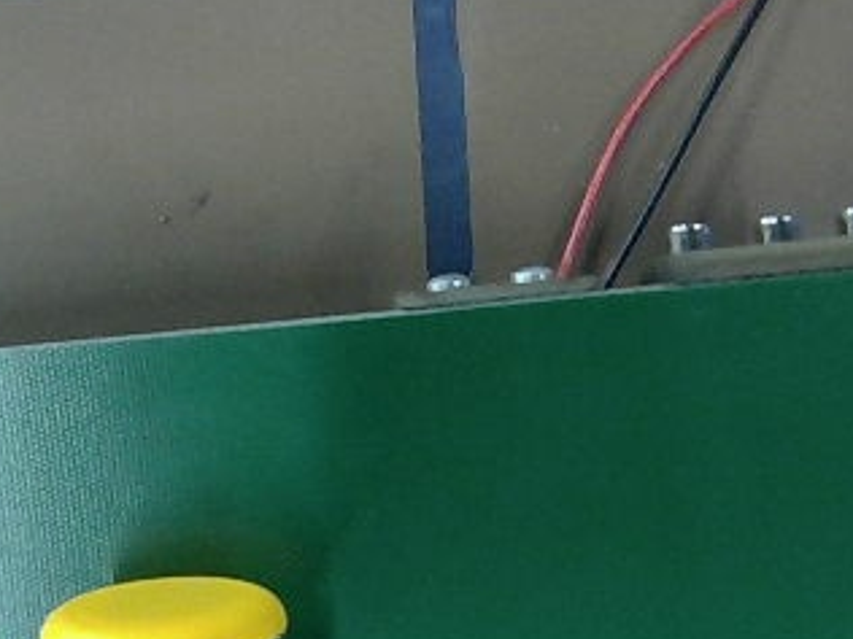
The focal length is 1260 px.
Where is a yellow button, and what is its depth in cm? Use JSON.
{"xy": [179, 634], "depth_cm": 20.3}
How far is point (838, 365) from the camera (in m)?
0.208
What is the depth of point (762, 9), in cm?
26.9
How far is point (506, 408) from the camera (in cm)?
21.4
